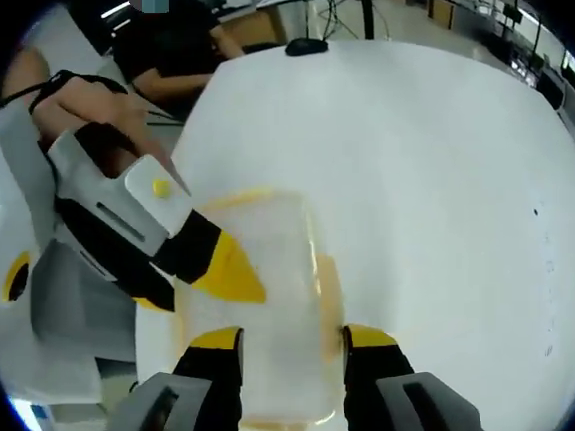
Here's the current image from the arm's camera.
Q1. Is the surface at (314, 187) more than 100 millimetres from where the picture was taken?
A1. Yes

Q2. In this picture, how far from the camera is the surface at (288, 300)? (Unit: millimetres) Just the number.
A2. 191

Q3. Quick one: depth of the surface at (325, 362)? (Unit: millimetres) Just the number.
A3. 159

Q4. The surface at (440, 239) and the surface at (223, 290): which of them is farther from the lens?
A4. surface at (440, 239)

Q5. Depth to the surface at (285, 238), please. (Unit: millimetres) Just the number.
A5. 218

Q6. Taking depth into account, what's the distance between the surface at (314, 187) and the surface at (285, 238)? (Unit: millimetres) Just the number.
A6. 66

Q7. Need depth of the surface at (410, 244) from the camera. (Unit: millimetres) Just the number.
A7. 183

